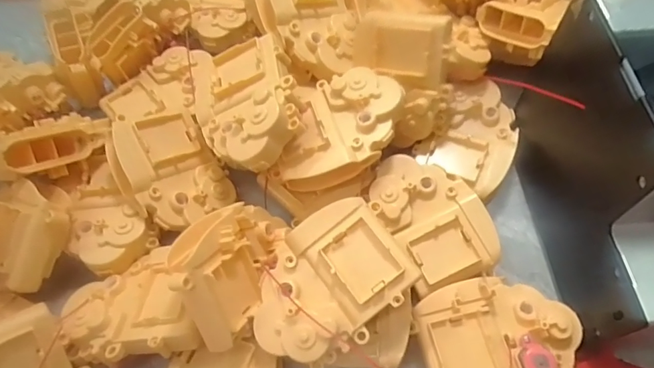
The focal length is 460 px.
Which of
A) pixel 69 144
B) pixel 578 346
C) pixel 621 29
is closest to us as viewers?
pixel 621 29

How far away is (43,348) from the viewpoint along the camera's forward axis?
0.837ft

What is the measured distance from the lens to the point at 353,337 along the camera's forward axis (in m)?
0.257

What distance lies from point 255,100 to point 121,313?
0.159 m

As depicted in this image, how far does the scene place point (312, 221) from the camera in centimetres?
27.8

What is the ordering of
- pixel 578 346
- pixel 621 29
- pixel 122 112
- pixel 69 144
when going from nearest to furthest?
pixel 621 29
pixel 578 346
pixel 69 144
pixel 122 112

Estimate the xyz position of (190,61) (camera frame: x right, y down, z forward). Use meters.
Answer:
(-0.117, -0.104, 0.390)

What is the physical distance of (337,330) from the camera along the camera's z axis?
0.254 meters

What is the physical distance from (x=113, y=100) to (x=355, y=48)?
0.683 feet

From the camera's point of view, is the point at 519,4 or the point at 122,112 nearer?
the point at 519,4

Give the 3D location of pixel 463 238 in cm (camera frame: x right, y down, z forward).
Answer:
(9.3, 3.7, 31.1)

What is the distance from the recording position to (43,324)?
257mm

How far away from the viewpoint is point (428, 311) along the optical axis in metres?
0.290

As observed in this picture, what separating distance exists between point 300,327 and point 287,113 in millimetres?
132

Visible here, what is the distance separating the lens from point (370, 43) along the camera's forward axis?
0.339m

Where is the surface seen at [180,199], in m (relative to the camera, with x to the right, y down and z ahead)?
(-0.103, 0.011, 0.322)

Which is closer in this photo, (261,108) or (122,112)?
(261,108)

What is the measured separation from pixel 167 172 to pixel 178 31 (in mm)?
158

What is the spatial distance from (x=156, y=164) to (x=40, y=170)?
7.7cm

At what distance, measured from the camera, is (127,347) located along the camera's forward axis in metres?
0.274

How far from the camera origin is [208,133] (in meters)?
0.321

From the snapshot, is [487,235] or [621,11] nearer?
[621,11]

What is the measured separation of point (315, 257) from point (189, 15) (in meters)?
0.277
